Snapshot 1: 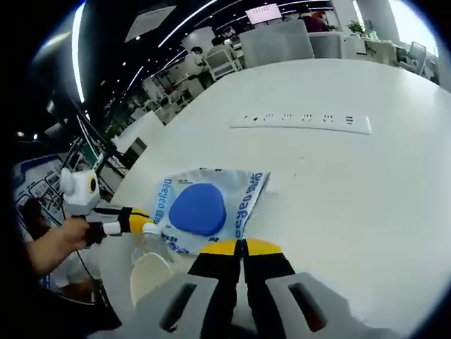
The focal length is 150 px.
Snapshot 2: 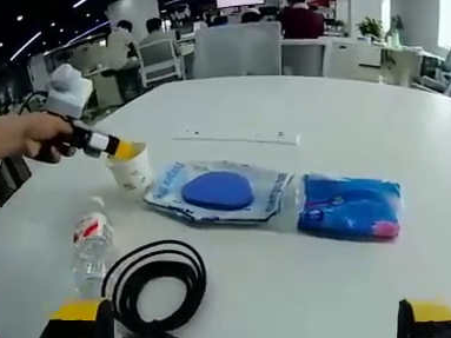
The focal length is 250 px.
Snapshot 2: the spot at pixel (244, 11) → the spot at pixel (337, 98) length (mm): 2814
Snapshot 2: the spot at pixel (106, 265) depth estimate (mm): 290
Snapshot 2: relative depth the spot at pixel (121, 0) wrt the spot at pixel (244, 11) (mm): 1576
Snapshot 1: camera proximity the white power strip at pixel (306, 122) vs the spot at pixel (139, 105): white power strip at pixel (306, 122)
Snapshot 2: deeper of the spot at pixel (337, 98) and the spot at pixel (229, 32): spot at pixel (229, 32)
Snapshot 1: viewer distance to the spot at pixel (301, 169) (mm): 202
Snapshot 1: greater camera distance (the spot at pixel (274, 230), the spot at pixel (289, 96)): spot at pixel (289, 96)
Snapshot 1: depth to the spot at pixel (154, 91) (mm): 4316
